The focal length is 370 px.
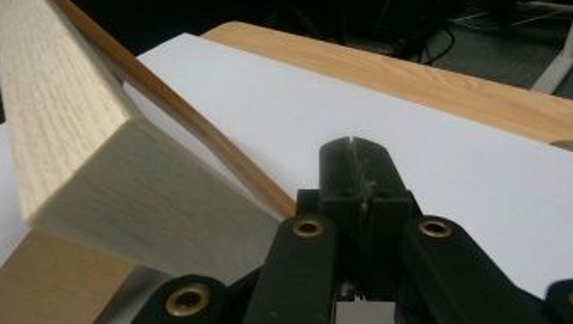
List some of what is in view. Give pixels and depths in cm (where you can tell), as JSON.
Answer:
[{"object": "wooden table", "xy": [483, 92], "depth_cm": 37.0}, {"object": "tilted pale wooden board", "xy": [72, 128]}, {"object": "white sheet", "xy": [430, 161], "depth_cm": 29.2}]

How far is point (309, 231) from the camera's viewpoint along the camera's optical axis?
7.5 cm

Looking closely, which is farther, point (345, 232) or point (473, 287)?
point (345, 232)

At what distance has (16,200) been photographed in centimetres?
35.8

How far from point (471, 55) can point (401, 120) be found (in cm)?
137.9

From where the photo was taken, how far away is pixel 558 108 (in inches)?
13.07

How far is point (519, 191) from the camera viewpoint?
253mm

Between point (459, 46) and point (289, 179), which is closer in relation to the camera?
point (289, 179)

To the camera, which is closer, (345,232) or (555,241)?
(345,232)

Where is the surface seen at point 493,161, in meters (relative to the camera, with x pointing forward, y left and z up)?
(0.278, -0.163, 0.001)

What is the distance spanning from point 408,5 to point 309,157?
4.282ft

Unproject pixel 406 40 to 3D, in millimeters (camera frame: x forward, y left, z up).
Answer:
(1496, -502, 508)

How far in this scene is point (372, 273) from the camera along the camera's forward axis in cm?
8.2

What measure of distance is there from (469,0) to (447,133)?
71.86 inches

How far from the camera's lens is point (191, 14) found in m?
1.254

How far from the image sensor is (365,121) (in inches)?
13.58

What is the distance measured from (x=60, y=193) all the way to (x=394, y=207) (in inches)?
2.43

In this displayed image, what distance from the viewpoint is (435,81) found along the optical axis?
15.80 inches
